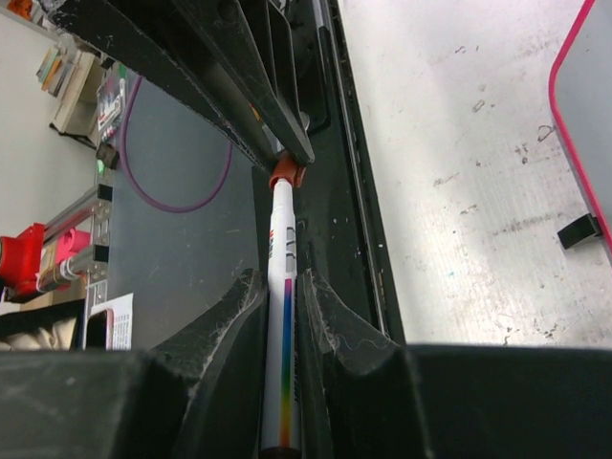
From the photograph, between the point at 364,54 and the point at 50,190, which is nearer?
the point at 364,54

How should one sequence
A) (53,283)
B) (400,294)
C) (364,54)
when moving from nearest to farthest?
(400,294) → (364,54) → (53,283)

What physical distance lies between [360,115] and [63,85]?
2643 millimetres

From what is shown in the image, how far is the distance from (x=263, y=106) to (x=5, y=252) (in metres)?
0.930

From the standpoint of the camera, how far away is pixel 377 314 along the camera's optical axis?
1.238 feet

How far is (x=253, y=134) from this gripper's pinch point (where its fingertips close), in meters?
0.084

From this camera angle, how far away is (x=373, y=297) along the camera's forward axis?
0.384m

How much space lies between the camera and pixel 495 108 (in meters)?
0.346

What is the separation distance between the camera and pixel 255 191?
511 millimetres

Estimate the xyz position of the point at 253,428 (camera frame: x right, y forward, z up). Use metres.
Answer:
(-0.012, 0.091, -0.044)

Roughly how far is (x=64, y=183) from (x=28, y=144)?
28.5cm

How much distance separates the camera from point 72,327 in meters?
0.879

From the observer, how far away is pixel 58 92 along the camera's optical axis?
2.470 metres

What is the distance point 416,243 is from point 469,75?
0.507 ft

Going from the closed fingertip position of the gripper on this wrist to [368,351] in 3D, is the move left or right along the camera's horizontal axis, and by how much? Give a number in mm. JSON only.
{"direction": "right", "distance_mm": 20}

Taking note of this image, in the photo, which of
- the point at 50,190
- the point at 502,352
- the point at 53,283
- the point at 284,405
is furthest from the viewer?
the point at 50,190

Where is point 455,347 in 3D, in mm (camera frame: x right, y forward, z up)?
(12, 33, -9)

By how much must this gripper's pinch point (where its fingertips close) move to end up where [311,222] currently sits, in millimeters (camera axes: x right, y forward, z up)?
(14, 298, 26)

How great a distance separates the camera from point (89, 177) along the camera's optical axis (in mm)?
2522

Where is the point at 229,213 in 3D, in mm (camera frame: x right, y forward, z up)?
(-101, 538, 21)

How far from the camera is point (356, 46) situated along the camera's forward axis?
0.459 metres

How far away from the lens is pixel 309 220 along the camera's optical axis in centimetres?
44.9

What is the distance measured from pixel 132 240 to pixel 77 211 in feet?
0.793

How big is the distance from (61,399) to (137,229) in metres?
0.710

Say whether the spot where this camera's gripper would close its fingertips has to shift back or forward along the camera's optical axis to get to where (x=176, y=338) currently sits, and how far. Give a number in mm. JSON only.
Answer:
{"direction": "back", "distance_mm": 66}

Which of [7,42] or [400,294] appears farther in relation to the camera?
[7,42]

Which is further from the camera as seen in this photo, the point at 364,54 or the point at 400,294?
the point at 364,54
